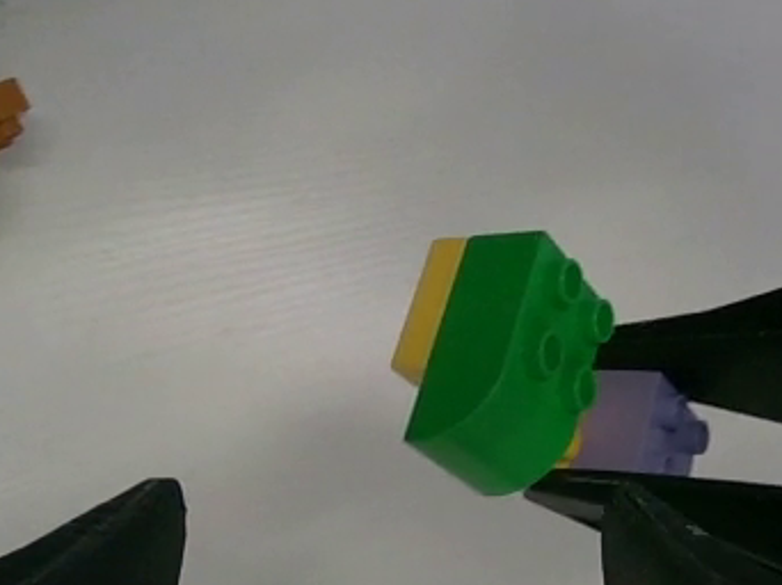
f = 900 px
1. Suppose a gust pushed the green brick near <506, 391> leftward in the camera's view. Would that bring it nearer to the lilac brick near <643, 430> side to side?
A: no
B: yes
A: no
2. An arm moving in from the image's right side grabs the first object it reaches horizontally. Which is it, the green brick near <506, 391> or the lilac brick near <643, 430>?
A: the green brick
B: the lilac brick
B: the lilac brick
